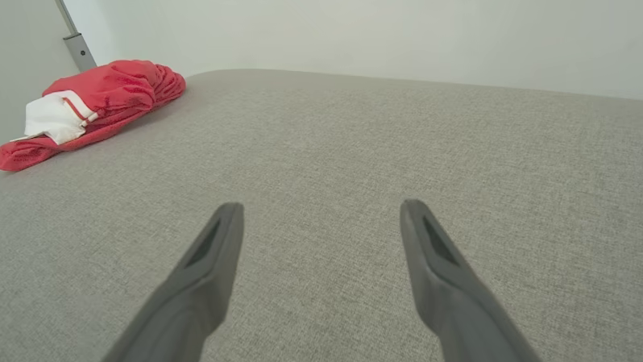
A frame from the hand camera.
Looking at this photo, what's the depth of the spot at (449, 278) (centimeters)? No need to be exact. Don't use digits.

Eight centimetres

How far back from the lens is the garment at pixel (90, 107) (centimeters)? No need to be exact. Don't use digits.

Forty-two centimetres

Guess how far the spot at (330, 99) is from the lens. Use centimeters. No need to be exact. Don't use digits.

Forty centimetres

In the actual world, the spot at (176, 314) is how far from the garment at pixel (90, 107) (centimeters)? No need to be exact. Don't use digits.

Forty-two centimetres

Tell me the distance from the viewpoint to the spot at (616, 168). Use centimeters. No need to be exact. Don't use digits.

Twenty-three centimetres

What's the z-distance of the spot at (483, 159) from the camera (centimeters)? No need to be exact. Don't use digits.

Twenty-six centimetres

